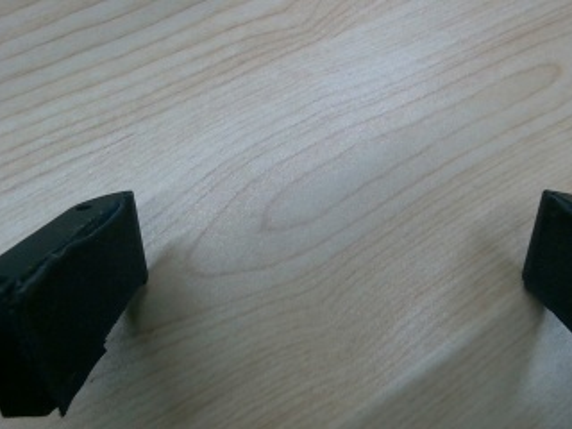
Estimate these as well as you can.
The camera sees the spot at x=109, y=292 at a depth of 75 millimetres.
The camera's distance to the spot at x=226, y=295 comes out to 94 millimetres.
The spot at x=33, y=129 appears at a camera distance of 115 millimetres.
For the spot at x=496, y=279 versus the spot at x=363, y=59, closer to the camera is the spot at x=496, y=279.
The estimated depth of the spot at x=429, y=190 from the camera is 103 millimetres.
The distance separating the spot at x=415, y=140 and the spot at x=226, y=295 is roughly 67 millimetres.
